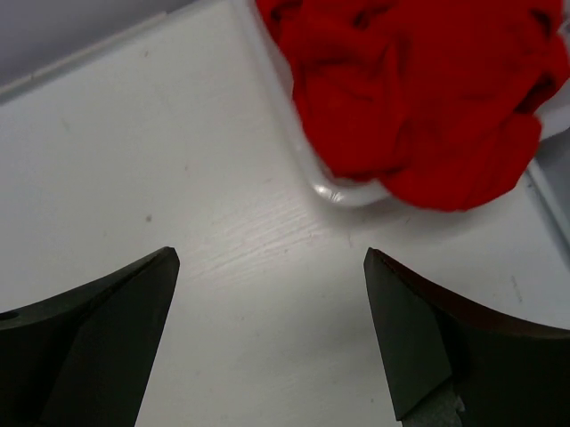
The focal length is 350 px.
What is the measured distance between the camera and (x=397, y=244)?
0.37 meters

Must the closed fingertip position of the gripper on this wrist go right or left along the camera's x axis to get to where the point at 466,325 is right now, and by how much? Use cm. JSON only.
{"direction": "right", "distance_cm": 4.4}

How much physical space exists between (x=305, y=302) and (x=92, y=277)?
248 millimetres

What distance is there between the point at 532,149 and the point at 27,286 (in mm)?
525

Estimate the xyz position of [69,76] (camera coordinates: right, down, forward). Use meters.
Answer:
(-0.273, -0.181, 0.438)

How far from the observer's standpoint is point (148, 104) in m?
0.42

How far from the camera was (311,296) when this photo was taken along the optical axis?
1.220 feet

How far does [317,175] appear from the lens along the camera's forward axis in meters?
0.28

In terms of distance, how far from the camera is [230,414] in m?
0.37

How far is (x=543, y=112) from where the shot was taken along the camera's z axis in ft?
0.91

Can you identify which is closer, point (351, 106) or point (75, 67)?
point (351, 106)

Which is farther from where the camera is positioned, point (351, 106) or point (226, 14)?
point (226, 14)

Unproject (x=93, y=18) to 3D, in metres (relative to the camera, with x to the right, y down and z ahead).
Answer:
(-0.231, -0.242, 0.415)

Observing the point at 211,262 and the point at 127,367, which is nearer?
the point at 127,367

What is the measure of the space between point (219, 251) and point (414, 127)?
245mm

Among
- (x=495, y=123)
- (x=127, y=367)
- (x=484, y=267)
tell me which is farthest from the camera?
(x=484, y=267)

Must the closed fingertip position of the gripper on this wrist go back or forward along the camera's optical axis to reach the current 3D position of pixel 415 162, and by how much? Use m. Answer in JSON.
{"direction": "forward", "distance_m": 0.086}

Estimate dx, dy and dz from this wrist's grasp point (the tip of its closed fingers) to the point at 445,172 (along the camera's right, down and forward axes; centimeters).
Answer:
(11.3, -4.8, 8.1)

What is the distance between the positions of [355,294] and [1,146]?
47.0 centimetres

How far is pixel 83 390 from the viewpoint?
0.08 metres

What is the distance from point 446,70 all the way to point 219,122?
26.0 centimetres

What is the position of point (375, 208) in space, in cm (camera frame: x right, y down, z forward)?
(9.7, -1.1, 37.6)

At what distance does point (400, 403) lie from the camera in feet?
0.35

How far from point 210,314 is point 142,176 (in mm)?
179

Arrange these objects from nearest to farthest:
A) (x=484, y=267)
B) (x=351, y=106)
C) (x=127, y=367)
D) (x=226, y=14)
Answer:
1. (x=127, y=367)
2. (x=351, y=106)
3. (x=484, y=267)
4. (x=226, y=14)

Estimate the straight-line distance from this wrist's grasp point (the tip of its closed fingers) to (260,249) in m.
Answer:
0.24

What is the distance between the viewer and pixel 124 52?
43.3cm
